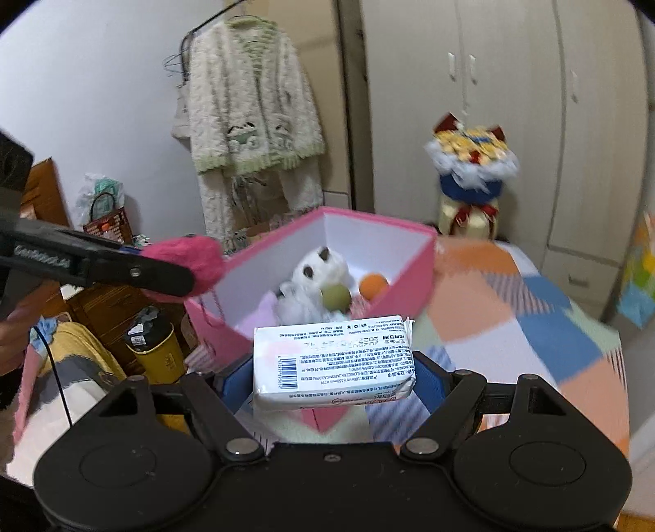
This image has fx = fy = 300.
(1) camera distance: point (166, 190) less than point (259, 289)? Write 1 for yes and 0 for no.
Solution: 0
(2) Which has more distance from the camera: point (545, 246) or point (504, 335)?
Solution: Point (545, 246)
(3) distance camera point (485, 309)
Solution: ~40.9cm
